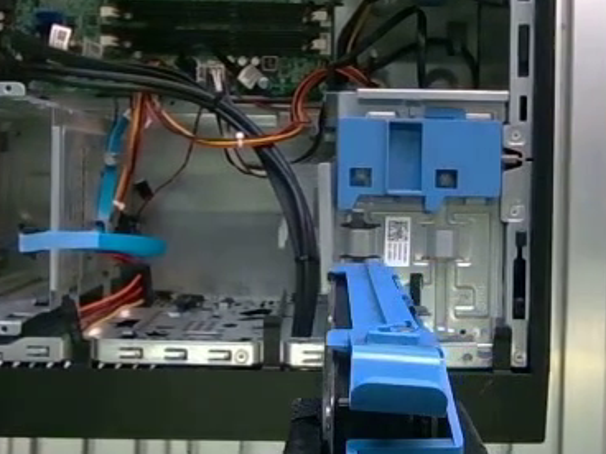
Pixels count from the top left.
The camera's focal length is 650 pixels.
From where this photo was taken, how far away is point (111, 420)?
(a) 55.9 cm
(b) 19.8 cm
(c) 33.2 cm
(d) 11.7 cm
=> (c)
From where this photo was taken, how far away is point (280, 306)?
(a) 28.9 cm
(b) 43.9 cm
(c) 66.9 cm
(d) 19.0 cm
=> (b)
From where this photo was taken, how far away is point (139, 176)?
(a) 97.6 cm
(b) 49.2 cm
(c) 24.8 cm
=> (b)
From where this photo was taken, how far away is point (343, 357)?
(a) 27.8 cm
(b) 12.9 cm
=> (b)
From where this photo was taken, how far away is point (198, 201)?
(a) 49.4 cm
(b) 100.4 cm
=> (a)
